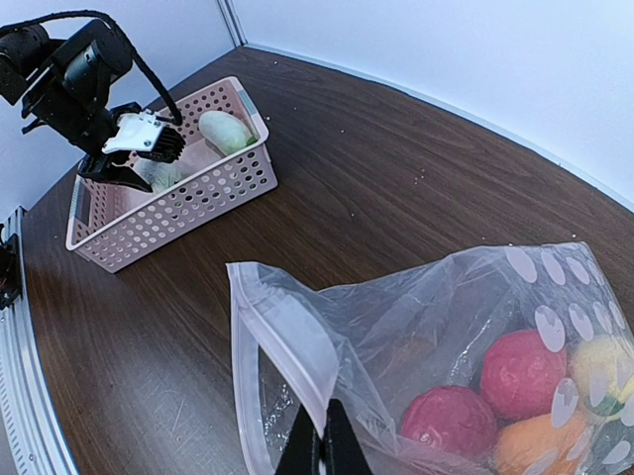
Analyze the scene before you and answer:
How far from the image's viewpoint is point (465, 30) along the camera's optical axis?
1.210ft

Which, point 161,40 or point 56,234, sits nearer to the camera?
point 56,234

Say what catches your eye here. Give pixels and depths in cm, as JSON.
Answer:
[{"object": "zipper", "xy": [279, 348], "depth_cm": 9.0}, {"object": "basket", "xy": [168, 212], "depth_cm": 37.4}]

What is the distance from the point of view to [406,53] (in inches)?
18.58

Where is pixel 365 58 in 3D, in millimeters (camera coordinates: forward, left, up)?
(545, -78, 318)

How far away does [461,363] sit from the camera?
10.37 inches

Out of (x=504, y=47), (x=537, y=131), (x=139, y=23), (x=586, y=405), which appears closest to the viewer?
(x=586, y=405)

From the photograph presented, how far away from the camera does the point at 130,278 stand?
0.397 m

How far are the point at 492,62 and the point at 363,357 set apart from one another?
40.3 cm

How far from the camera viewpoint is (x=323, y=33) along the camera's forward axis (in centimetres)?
56.8

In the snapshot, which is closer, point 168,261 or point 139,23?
point 168,261

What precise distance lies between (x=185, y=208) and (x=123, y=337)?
179mm

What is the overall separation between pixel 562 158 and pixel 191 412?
0.550 metres

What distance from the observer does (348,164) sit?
430 mm

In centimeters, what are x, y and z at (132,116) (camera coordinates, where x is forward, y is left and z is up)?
(33.2, 22.1, 13.9)

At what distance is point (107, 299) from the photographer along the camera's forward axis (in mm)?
386

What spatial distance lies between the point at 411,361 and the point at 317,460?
0.733ft

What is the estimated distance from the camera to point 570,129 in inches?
13.55
